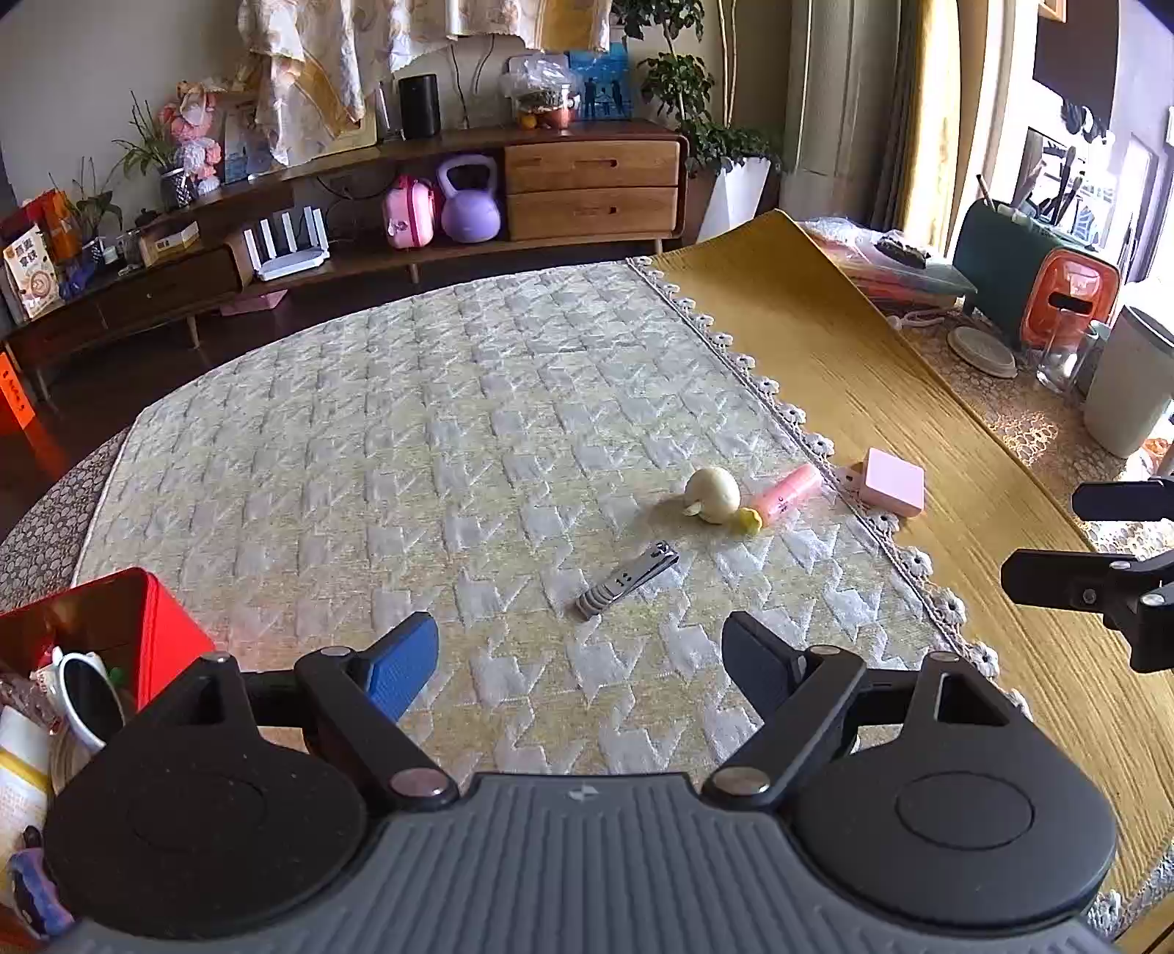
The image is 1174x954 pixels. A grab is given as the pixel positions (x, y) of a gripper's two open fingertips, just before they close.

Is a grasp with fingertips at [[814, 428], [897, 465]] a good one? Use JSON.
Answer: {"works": false, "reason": "slips"}

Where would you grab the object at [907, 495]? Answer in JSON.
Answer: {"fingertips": [[844, 470], [933, 503]]}

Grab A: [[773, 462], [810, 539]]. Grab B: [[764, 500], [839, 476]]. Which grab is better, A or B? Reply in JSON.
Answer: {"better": "A", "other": "finger_hits_object"}

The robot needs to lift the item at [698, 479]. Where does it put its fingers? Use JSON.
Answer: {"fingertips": [[748, 484], [788, 545]]}

